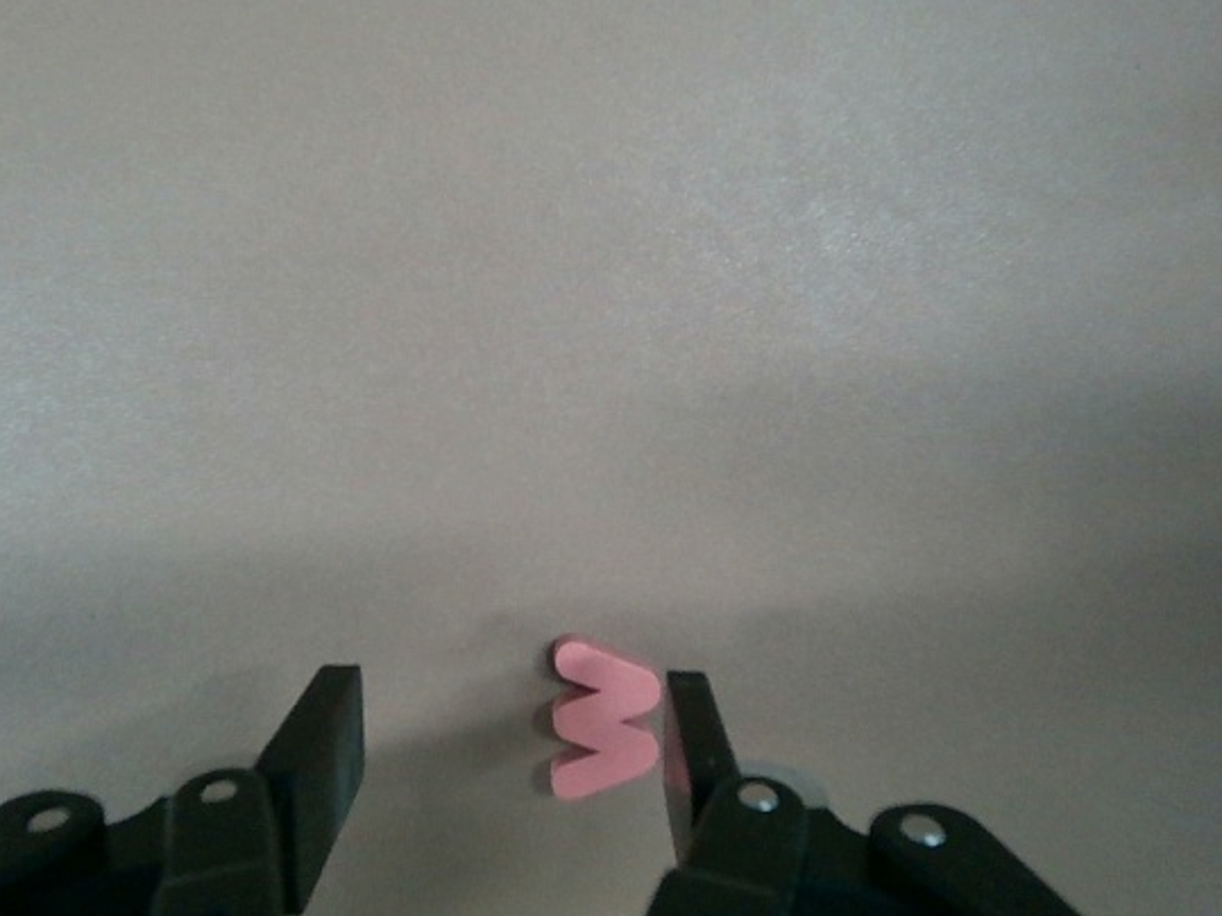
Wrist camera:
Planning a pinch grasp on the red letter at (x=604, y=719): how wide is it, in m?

0.023 m

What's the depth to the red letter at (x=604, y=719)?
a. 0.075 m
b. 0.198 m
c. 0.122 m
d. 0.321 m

b.

